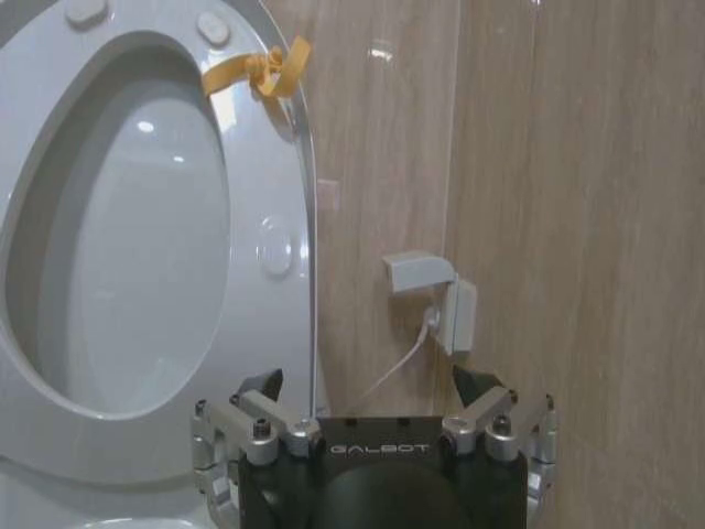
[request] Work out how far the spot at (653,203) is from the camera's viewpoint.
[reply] Somewhere near 30.0 centimetres.
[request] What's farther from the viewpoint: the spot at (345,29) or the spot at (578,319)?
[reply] The spot at (345,29) is the more distant one.
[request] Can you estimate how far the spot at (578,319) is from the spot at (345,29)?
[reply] Just about 51.6 centimetres.
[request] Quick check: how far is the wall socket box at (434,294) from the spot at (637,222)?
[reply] Looks like 32.9 centimetres.
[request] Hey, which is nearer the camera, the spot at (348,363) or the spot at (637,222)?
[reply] The spot at (637,222) is closer.
